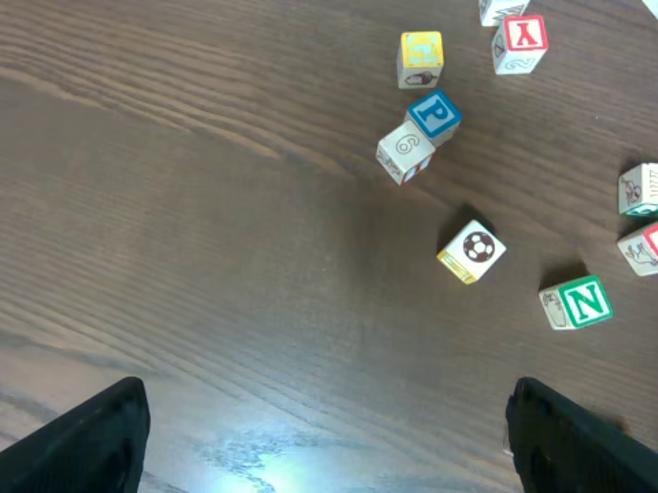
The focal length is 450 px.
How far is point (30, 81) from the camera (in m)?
0.38
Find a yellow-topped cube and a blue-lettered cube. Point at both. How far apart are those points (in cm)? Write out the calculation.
Yellow-topped cube: pixel (420, 59), depth ≈ 33.4 cm
Blue-lettered cube: pixel (435, 115), depth ≈ 32.3 cm
Difference across the image ≈ 4.6 cm
Depth difference = 33.4 - 32.3 = 1.1 cm
Distance = sqrt(difference across the image^2 + depth difference^2) = sqrt(4.6^2 + 1.1^2) = 4.7 cm
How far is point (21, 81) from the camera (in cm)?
37.9
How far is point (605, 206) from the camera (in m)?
0.34
